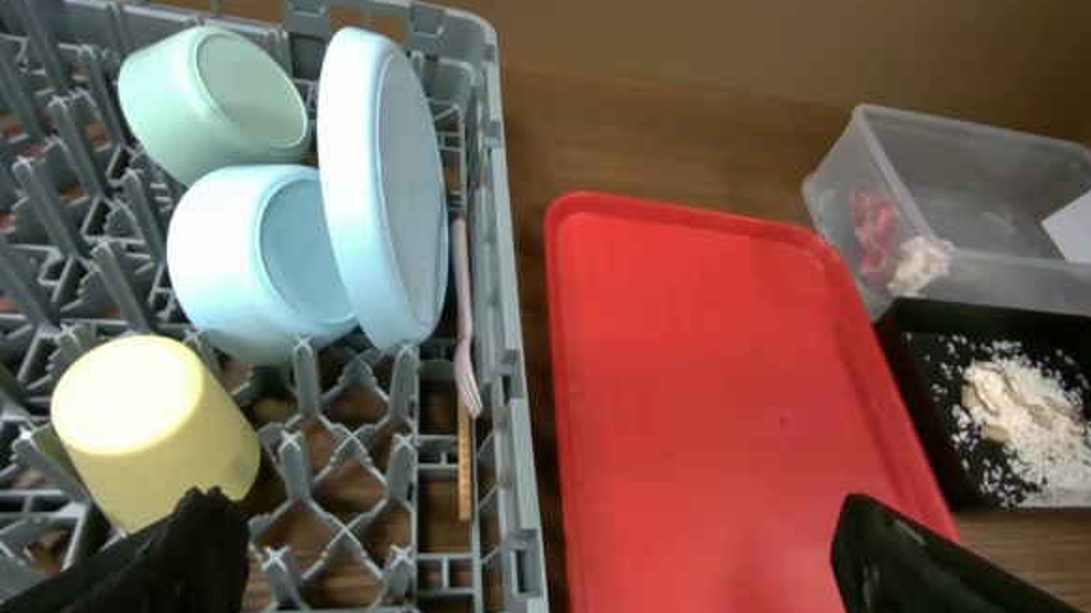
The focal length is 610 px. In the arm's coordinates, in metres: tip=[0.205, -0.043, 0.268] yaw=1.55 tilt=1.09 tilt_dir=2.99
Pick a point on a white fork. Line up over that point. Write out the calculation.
White fork: at (462, 362)
Spot straight below the gripper: below the image
Gap right in the image ≈ 0.010 m
Gap up in the image ≈ 0.169 m
Image right, in the arm's axes = (cos(yaw), sin(yaw)) = (cos(1.55), sin(1.55)) = (0.021, 1.000)
Image up, in the arm's axes = (-sin(yaw), cos(yaw)) = (-1.000, 0.021)
Move = gap right * image right + gap up * image up = 0.010 * (0.021, 1.000) + 0.169 * (-1.000, 0.021) = (-0.169, 0.014) m
Goal = tip + move = (0.205, -0.043) + (-0.169, 0.014) = (0.036, -0.029) m
Distance to move = sqrt((-0.169)^2 + 0.014^2) = 0.170 m
Lined up before the move (within 0.02 m)? 0.170 >= 0.02, so no
